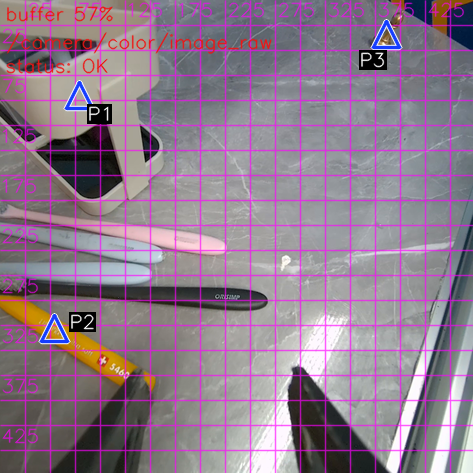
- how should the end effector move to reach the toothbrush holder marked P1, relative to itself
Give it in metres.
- 0.067 metres left, 0.085 metres up, 0.077 metres forward.
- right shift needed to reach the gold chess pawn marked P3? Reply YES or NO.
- YES.
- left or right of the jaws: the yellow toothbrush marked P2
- Left.
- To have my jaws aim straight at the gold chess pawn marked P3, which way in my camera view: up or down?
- Up.
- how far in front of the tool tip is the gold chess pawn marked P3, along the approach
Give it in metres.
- Approx. 0.359 metres.
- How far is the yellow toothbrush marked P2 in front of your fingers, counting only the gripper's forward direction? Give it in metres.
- Approx. 0.061 metres.
